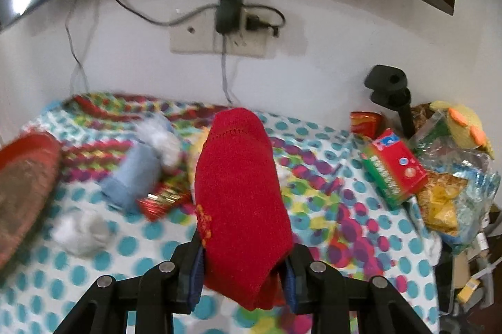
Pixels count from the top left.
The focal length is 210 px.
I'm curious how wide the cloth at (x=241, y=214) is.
around 1.6 inches
